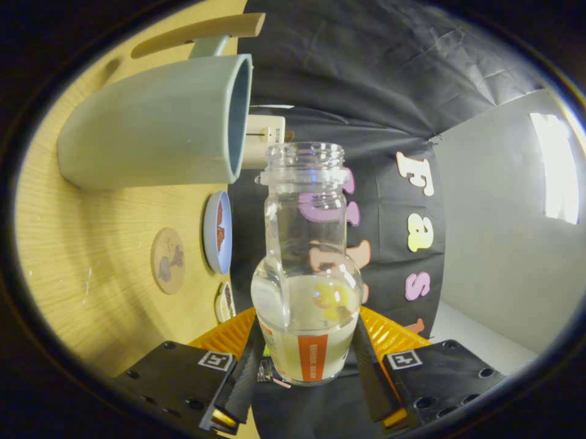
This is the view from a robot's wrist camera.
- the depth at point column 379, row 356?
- 0.066 m.
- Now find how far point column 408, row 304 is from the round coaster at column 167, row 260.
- 1.308 m.
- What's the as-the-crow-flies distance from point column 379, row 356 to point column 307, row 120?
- 1.088 m.
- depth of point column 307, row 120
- 0.924 m.
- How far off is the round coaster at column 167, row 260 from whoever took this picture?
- 0.188 m.
